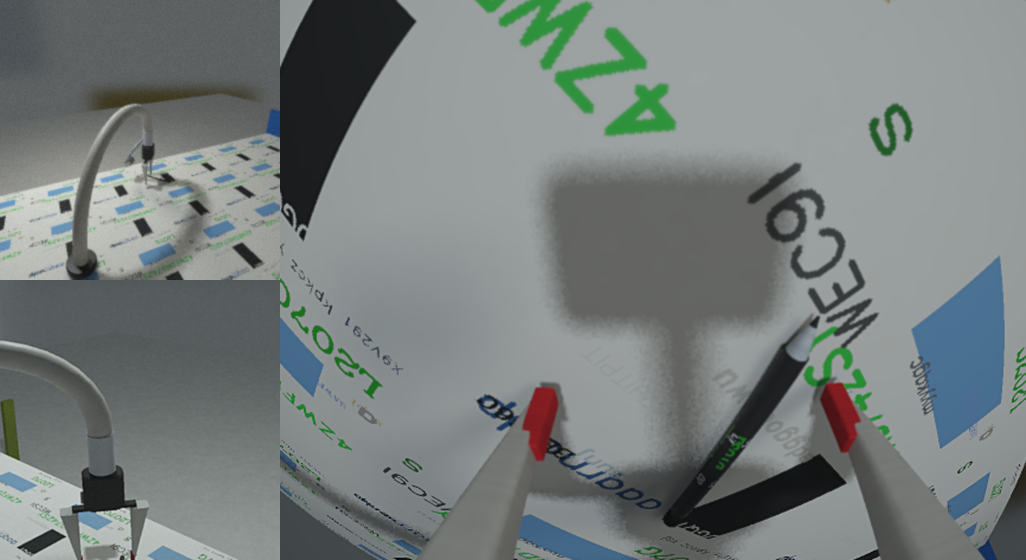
1. Find the distance between the spot at (400, 358) and the camera. I need it in cm. Digits only.
11
2. How far is the pen @ (746, 423) from where the picture was taken? I need it in cm. Digits only.
11
3. Estimate depth: the spot at (548, 100). I need it in cm. Digits only.
7
4. depth of the spot at (350, 247)
I need it in cm. Digits only.
8
